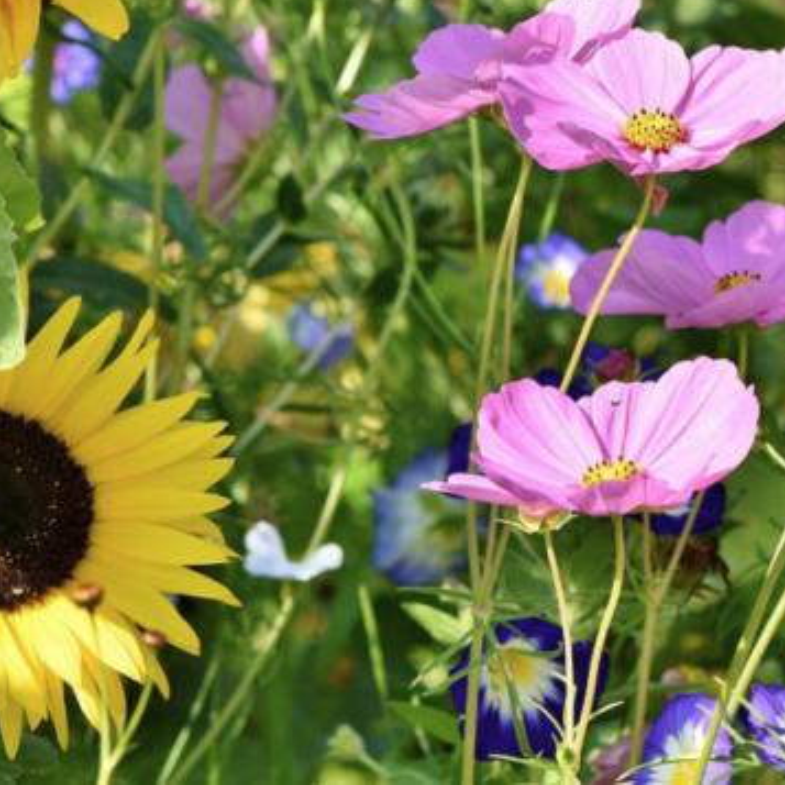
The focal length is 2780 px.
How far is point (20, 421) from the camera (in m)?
0.609
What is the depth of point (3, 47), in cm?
56.9
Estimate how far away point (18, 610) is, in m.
0.596
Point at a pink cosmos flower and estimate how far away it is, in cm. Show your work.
Position in the image: (610, 443)
Edge pixels: (425, 487), (759, 416)
Span in the image = sqrt((759 - 425)^2 + (487 - 416)^2) = 341 px
True span: about 7.0 cm
Distance = focal length * true span / span in the image = 2780 * 7.0 / 341 = 57.1 cm
